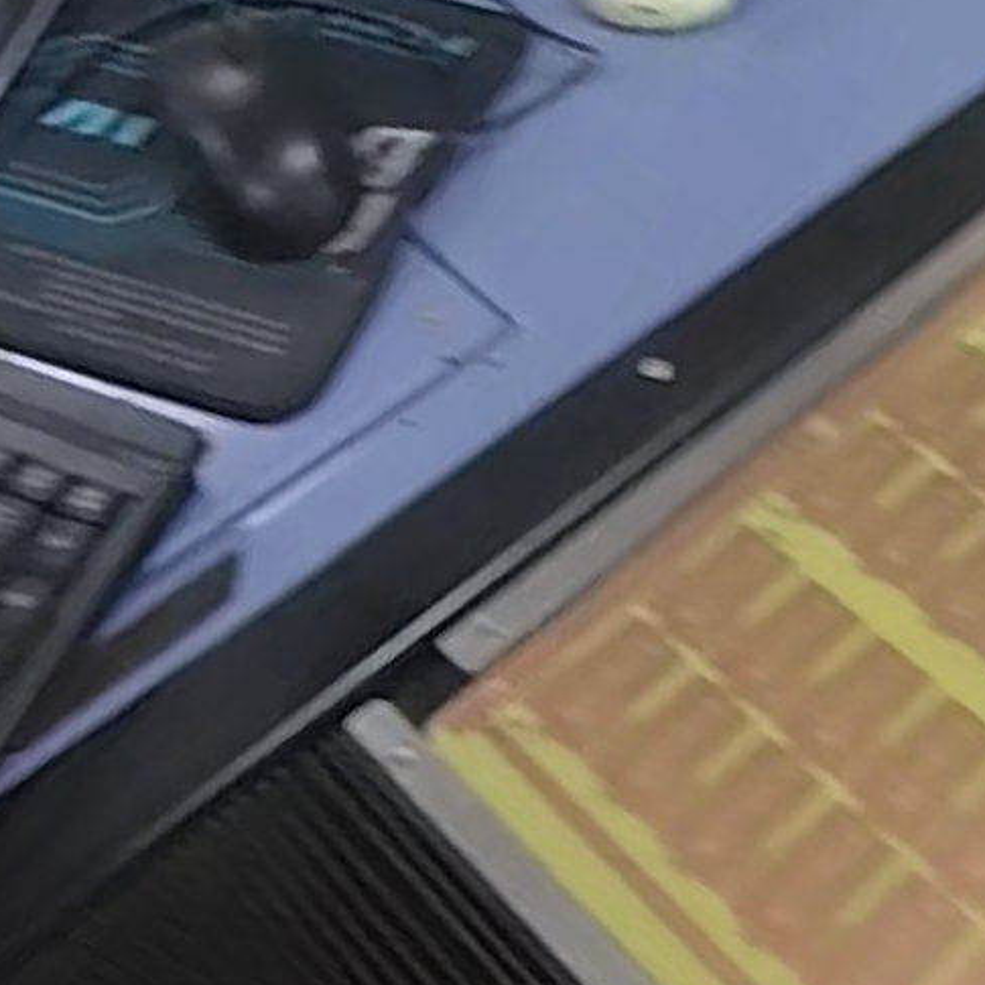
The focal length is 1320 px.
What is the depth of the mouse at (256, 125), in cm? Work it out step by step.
Edges: (205, 21), (319, 257)
True span ≈ 8.8 cm
Apparent span = √((319 − 205)² + (257 − 21)²) = 262 px
Depth = focal length × true span / apparent span = 1320 × 8.8 / 262 = 44.3 cm
